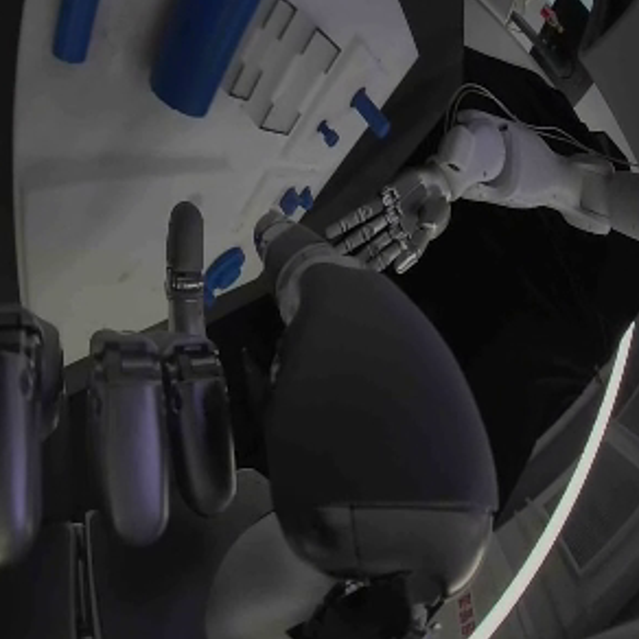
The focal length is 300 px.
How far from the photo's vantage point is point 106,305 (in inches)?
8.36

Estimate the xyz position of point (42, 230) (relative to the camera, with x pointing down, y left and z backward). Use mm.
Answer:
(-36, 137, -101)

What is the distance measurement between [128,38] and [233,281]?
280 mm

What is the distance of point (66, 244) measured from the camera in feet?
0.396

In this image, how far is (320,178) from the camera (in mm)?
376

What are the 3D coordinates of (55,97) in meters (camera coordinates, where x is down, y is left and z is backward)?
(-0.075, 0.103, -0.073)

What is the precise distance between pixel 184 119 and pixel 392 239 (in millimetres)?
320

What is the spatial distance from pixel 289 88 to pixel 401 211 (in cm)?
27.4

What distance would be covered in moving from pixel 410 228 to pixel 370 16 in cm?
24.7

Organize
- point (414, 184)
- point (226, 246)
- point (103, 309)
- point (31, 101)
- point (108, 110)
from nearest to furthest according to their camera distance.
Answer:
point (31, 101), point (108, 110), point (103, 309), point (226, 246), point (414, 184)

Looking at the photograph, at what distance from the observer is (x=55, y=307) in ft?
0.473

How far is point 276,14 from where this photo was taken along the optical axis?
0.409 ft

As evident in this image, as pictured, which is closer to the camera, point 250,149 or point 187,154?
point 187,154

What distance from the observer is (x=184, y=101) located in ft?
0.343

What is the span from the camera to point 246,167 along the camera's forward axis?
0.761 feet

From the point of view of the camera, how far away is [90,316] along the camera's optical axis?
202 millimetres

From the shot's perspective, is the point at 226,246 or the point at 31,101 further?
the point at 226,246

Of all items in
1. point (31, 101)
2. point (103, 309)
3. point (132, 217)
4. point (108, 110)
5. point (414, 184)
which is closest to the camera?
point (31, 101)

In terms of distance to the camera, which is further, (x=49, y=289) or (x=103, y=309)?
(x=103, y=309)

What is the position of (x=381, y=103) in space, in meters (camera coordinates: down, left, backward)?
(-0.216, -0.091, -0.343)

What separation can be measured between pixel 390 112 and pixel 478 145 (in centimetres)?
13.6

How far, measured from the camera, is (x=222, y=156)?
0.644 ft

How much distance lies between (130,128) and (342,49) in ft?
0.564
